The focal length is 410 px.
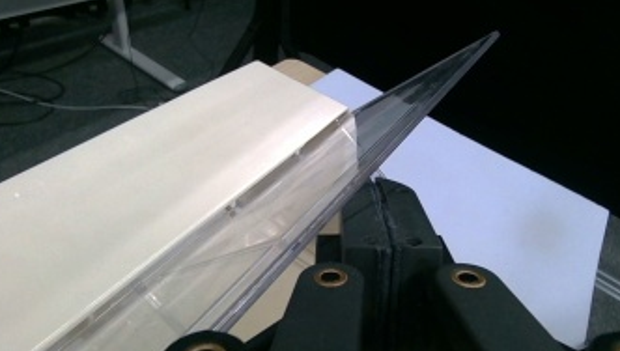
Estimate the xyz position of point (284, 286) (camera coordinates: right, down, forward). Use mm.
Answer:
(-25, 115, 417)

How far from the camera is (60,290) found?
124 millimetres

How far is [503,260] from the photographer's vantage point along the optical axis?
0.49m

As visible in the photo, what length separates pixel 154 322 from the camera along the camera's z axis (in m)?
0.12

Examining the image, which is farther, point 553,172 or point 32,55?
point 32,55

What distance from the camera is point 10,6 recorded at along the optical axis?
1.59 meters

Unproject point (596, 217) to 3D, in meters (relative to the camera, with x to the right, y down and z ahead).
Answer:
(0.432, 0.063, 0.576)

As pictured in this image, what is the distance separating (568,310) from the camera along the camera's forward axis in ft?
1.48

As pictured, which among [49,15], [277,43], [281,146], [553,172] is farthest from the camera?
[49,15]

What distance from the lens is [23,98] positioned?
166.1 centimetres

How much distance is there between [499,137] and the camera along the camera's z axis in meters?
1.11

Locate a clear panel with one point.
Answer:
(428, 83)

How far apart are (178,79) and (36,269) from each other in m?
1.86

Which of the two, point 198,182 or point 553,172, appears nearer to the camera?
point 198,182

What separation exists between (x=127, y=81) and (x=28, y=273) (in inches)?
75.35

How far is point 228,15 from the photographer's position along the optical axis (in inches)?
96.44

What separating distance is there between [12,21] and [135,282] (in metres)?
2.36

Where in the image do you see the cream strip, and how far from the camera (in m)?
(129,215), 0.146 m

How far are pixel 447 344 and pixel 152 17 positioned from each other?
254.7cm
